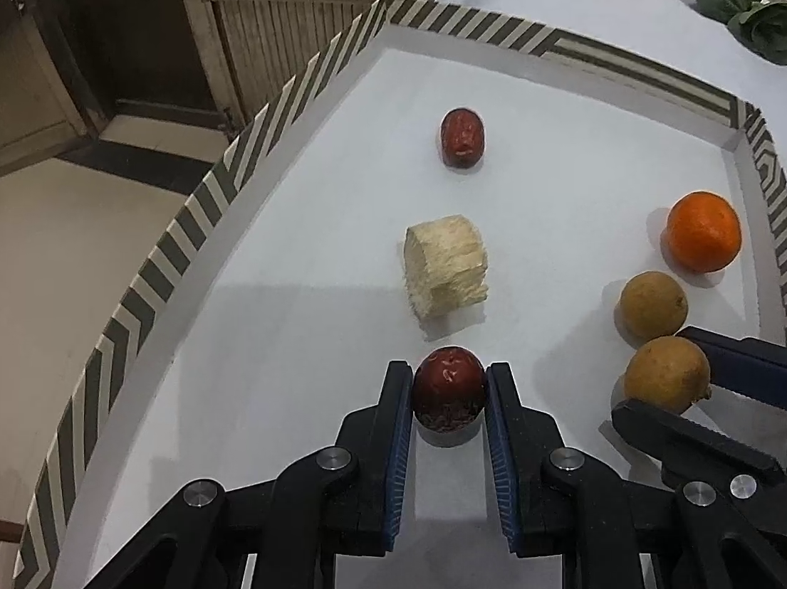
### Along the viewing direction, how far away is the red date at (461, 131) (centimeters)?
It's roughly 18.1 centimeters from the lens.

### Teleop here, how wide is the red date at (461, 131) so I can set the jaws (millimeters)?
19 millimeters or so.

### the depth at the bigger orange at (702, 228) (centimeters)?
The depth is 15.0 centimeters.

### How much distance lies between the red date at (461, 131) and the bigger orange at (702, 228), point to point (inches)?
approx 4.2 inches

